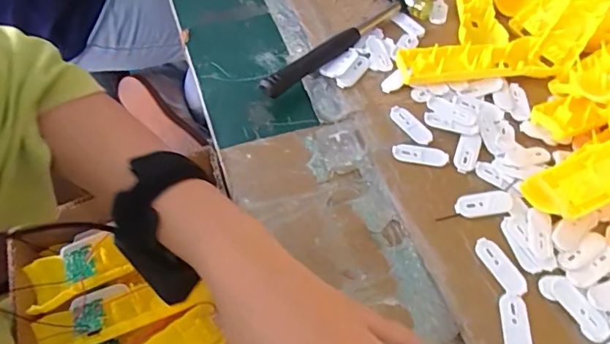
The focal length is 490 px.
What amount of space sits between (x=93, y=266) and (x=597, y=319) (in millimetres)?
418

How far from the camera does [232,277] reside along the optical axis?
274 mm

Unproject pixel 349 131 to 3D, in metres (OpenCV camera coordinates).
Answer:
(0.044, -0.040, 0.473)

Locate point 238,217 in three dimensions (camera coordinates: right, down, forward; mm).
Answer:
(-41, 28, 300)

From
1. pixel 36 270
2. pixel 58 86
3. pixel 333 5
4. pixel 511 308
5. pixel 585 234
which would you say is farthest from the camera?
pixel 333 5

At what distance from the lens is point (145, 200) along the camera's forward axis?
0.991 ft

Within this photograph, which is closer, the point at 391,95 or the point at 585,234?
the point at 585,234

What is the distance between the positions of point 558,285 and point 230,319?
0.26m

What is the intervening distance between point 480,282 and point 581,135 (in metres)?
0.19

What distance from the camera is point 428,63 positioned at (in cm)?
50.4

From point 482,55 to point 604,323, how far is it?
28.1 cm

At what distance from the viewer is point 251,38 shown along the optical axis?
0.56 m

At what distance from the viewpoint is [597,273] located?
0.38 m

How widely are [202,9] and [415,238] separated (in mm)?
383

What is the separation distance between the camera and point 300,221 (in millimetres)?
423

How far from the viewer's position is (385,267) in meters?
0.40

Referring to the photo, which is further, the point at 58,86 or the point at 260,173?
the point at 260,173

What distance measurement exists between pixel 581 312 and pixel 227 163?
31.7cm

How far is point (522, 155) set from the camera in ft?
1.48

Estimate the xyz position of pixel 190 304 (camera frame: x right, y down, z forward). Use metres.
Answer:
(-0.099, 0.114, 0.420)

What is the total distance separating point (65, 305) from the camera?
0.43 metres

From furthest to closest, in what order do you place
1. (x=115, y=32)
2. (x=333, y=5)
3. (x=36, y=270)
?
1. (x=115, y=32)
2. (x=333, y=5)
3. (x=36, y=270)
